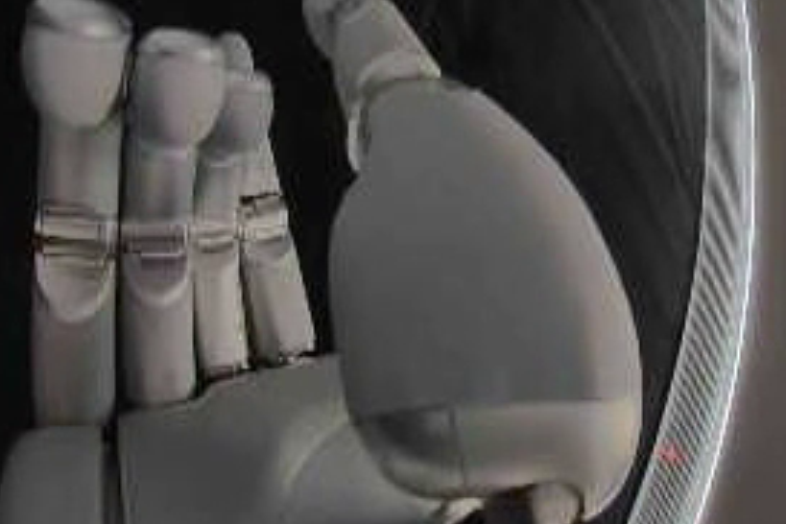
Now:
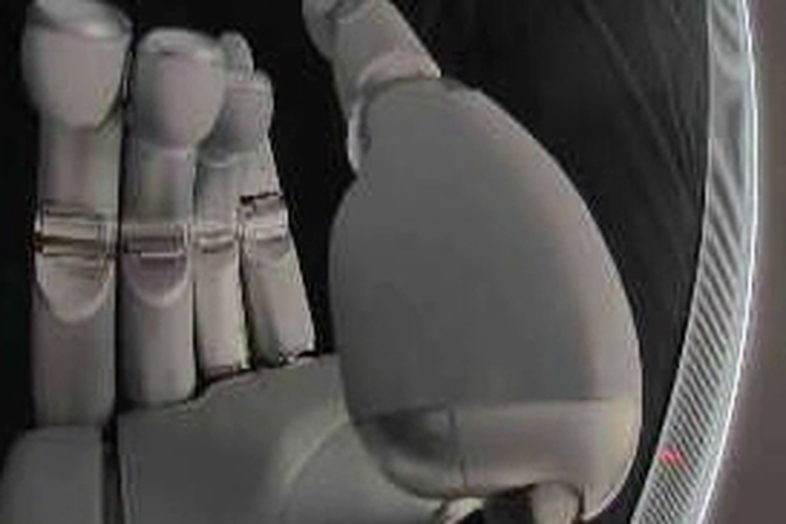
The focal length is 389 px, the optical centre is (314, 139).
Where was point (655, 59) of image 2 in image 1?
[654, 58]
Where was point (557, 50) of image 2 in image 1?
[556, 49]
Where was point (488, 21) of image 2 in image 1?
[487, 20]
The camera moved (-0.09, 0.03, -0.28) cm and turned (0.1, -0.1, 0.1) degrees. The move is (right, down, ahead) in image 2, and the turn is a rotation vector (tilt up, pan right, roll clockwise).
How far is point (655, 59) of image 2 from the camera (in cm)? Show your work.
In image 1: (654, 58)
Lens distortion: too large to triangulate
Depth by eye ≈ 111.4 cm
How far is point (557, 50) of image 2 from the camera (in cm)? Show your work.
In image 1: (556, 49)
Lens distortion: too large to triangulate
Depth by eye ≈ 89.3 cm
